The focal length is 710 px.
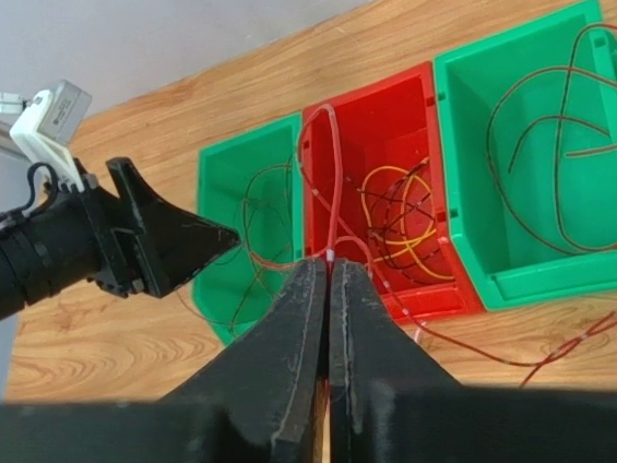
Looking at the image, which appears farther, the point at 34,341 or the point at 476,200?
the point at 34,341

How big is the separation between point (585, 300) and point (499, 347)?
0.069 meters

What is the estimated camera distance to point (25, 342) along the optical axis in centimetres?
88.6

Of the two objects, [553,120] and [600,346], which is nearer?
[600,346]

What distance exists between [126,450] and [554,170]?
20.25 inches

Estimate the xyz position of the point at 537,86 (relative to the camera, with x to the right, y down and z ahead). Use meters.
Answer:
(0.174, -0.110, 0.524)

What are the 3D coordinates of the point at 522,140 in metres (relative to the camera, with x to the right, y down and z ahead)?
(0.164, -0.070, 0.530)

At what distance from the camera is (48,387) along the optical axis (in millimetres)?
830

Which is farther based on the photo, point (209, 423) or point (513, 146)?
point (513, 146)

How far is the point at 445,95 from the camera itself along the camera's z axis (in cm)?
49.5

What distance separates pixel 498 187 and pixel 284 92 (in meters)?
0.277

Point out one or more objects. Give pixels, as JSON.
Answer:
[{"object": "cables", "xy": [332, 193]}]

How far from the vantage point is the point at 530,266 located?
1.506 feet

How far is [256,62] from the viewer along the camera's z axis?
75.8 cm

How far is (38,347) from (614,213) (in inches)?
26.77

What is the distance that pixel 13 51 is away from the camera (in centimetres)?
79.3

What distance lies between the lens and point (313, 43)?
708 mm

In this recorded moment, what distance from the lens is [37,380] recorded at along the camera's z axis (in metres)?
0.847
